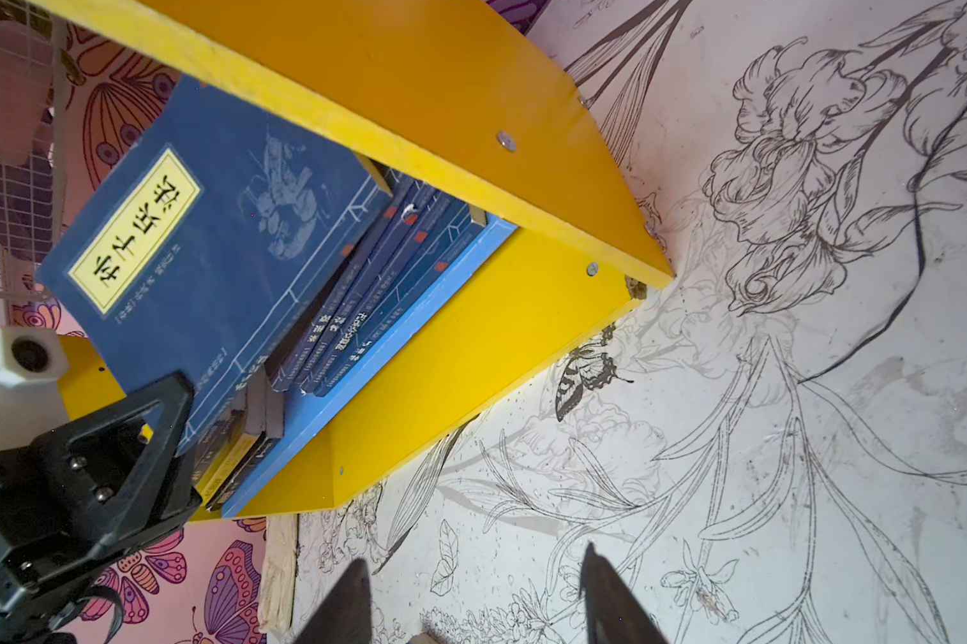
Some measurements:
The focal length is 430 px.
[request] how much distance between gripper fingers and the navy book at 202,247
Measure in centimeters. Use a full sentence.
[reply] The navy book at 202,247 lies roughly 21.4 centimetres from the fingertips.
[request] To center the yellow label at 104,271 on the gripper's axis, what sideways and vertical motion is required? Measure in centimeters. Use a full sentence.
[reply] To point right at the yellow label at 104,271, I need to shift 20.7 centimetres left and 0.8 centimetres up.
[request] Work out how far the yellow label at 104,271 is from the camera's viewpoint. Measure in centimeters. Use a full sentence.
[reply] From the viewpoint of this photo, the yellow label at 104,271 is 24.5 centimetres away.
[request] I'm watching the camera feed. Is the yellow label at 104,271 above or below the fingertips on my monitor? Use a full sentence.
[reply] In the picture, the yellow label at 104,271 is above the fingertips.
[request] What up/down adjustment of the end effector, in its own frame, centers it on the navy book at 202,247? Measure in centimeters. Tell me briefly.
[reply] It's 2.5 centimetres up in the gripper's frame.
